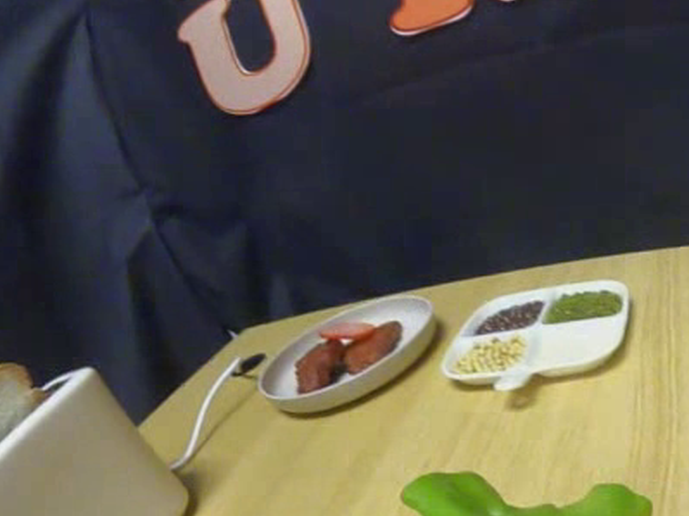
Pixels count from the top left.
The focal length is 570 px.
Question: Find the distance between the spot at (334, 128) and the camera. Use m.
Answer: about 0.892 m

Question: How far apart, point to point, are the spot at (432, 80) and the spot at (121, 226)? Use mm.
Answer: about 742 mm

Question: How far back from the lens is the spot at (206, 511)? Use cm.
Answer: about 44.7 cm

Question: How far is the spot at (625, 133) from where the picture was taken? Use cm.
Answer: about 62.4 cm

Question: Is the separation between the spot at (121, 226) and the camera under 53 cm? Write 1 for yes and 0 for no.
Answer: 0

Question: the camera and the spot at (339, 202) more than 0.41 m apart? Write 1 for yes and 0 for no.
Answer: 1

